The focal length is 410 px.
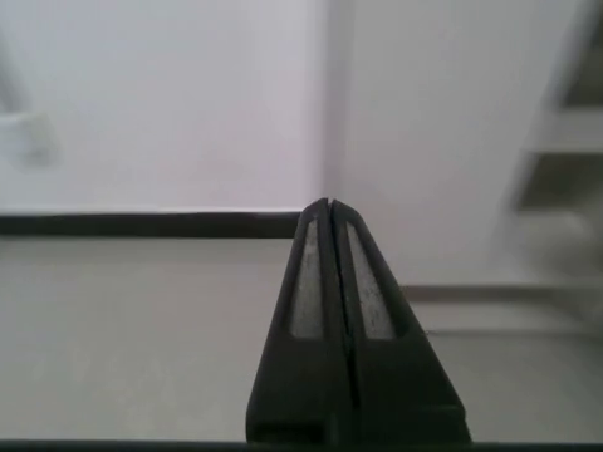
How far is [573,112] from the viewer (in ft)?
1.943

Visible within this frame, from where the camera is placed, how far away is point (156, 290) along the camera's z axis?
715 mm

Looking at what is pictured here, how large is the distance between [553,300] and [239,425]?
1.854 feet

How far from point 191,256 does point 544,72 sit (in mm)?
623

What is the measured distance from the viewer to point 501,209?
1.678 ft

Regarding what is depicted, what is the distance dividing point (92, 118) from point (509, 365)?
793mm

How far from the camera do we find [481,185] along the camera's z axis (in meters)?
0.489

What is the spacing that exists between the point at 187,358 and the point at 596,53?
785 millimetres

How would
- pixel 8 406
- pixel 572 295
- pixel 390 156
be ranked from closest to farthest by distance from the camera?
pixel 390 156 → pixel 8 406 → pixel 572 295

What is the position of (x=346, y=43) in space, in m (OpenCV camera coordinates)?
(0.041, -0.172, 0.381)

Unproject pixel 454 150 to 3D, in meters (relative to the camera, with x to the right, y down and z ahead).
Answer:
(0.171, -0.086, 0.457)

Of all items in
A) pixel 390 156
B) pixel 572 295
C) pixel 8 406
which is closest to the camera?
pixel 390 156

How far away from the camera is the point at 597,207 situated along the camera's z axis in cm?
62.5

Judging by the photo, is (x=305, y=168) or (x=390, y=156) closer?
(x=390, y=156)

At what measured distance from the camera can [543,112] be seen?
43.2cm

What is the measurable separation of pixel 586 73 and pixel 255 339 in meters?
0.677

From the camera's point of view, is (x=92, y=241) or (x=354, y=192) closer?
(x=354, y=192)

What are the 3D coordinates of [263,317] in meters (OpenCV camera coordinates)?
(-0.067, 0.154, 0.679)

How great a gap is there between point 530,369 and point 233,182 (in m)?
0.591

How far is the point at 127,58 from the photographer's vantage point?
2.033ft

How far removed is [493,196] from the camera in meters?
0.500

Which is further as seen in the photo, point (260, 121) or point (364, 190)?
point (260, 121)

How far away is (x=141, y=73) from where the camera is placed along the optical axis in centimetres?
63.4
